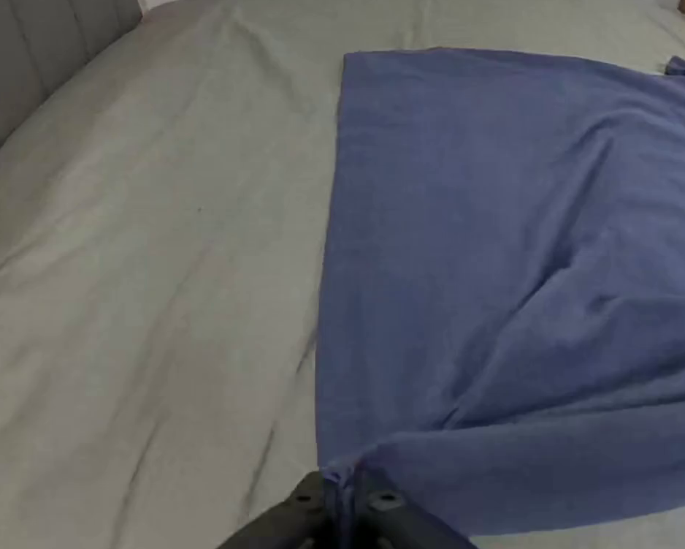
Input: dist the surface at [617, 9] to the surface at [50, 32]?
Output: 108.7 cm.
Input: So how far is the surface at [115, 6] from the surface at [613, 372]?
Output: 105.0 cm.
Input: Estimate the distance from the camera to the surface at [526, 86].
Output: 36.0 cm.
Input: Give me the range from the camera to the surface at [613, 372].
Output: 16.9 cm.
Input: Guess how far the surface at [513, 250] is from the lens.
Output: 22.4 cm.
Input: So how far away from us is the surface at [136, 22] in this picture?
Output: 80.1 cm.
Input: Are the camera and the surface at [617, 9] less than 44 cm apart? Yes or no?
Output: No.
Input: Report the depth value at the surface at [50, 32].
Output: 52.2 cm.
